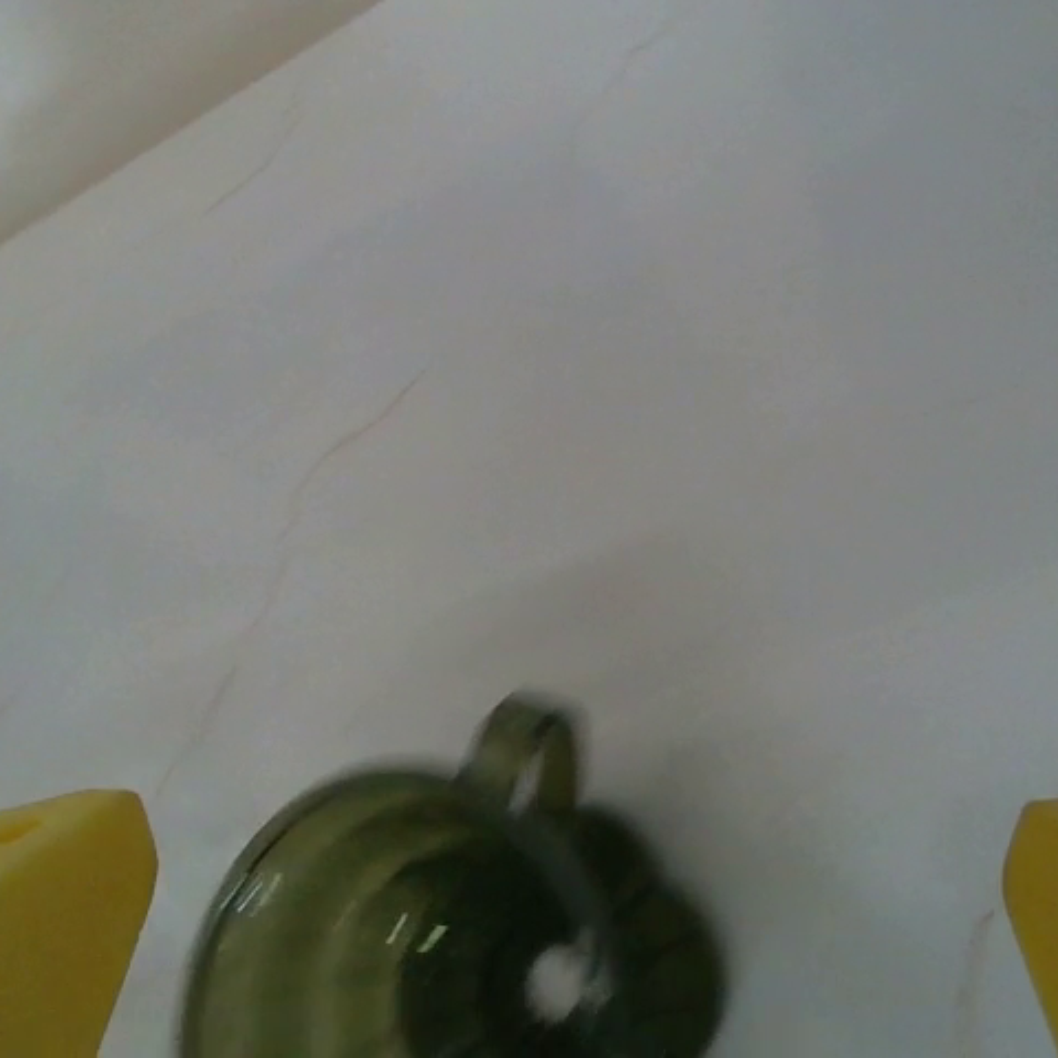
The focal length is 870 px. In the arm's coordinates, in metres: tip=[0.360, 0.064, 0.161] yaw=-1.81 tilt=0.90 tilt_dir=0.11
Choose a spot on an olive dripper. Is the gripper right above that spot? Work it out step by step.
Olive dripper: pixel (417, 937)
Going straight down, the gripper lands at: (808, 850)
Gap right in the image ≈ -0.089 m
Gap up in the image ≈ -0.021 m
Image right, in the arm's axes = (cos(yaw), sin(yaw)) = (cos(-1.81), sin(-1.81)) = (-0.237, -0.972)
Image up, in the arm's axes = (-sin(yaw), cos(yaw)) = (0.972, -0.237)
Move = gap right * image right + gap up * image up = -0.089 * (-0.237, -0.972) + (-0.021) * (0.972, -0.237) = (0.001, 0.091) m
Goal = tip + move = (0.360, 0.064) + (0.001, 0.091) = (0.361, 0.155) m
Distance to move = sqrt(0.001^2 + 0.091^2) = 0.091 m
Lined up (within 0.02 m)? 0.091 >= 0.02, so no
